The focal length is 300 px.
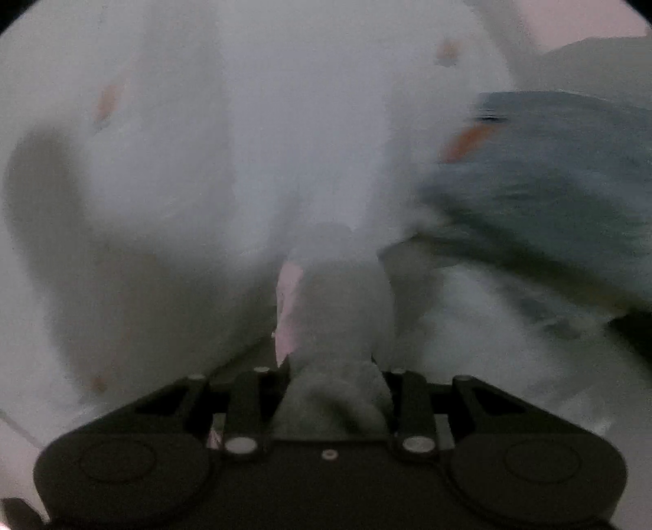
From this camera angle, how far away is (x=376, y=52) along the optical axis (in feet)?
1.018

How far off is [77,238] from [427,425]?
0.465 metres

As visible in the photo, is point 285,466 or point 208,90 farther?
point 208,90

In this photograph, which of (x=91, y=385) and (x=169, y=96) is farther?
(x=91, y=385)

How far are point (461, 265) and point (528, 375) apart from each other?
0.404 ft

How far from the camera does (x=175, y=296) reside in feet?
1.272

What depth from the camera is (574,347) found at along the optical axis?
182 millimetres

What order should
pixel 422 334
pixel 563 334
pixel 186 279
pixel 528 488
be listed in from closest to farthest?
pixel 528 488, pixel 563 334, pixel 422 334, pixel 186 279

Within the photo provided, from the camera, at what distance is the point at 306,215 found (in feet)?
1.316

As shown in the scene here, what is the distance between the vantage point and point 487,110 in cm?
24.6

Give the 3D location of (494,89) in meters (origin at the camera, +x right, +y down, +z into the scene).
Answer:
(0.257, -0.303, 0.359)

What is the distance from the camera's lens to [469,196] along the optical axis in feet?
0.743

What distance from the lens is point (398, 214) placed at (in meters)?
0.429

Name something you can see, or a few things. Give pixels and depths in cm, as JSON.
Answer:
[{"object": "pale garment", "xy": [245, 143], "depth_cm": 33.1}]

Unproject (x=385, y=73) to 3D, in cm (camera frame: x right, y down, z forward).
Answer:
(7.0, -27.4, 32.7)

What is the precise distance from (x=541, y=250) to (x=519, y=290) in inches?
2.11

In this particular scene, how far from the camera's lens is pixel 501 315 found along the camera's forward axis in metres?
0.241

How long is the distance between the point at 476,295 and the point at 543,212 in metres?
0.117
